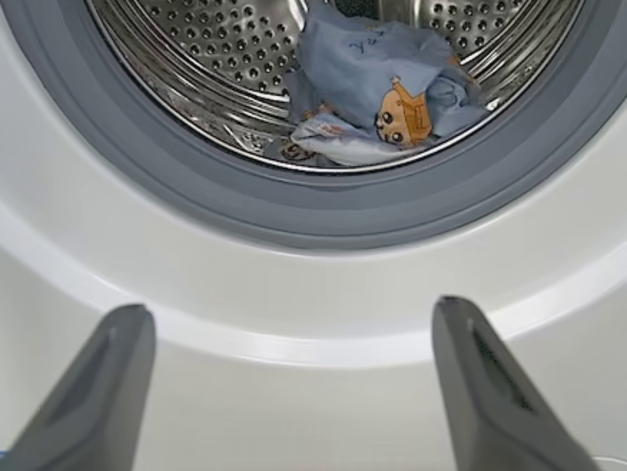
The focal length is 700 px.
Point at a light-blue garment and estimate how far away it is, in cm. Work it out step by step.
Location: (362, 53)
Opposite edges: (299, 61), (471, 82)
Size in the image = sqrt((471 - 299)^2 + (82 - 61)^2) = 173 px
Actual size ≈ 11.7 cm
Depth = focal length * actual size / size in the image = 700 * 11.7 / 173 = 47.3 cm
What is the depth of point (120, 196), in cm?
37.9
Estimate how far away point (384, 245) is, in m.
0.400
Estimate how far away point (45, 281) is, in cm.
38.5
